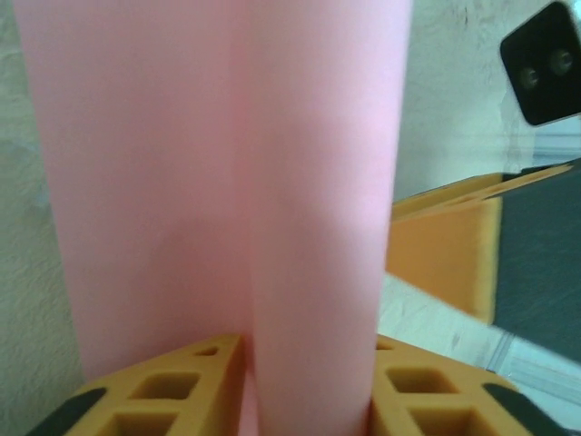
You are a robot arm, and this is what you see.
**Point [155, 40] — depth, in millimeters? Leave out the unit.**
74

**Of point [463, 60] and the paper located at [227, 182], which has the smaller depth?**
paper located at [227, 182]

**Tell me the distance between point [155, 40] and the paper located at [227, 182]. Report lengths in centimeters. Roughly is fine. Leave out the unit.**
4

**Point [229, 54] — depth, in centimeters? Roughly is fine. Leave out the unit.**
9

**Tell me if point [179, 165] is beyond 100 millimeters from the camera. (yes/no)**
No.

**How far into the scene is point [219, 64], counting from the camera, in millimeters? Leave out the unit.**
86

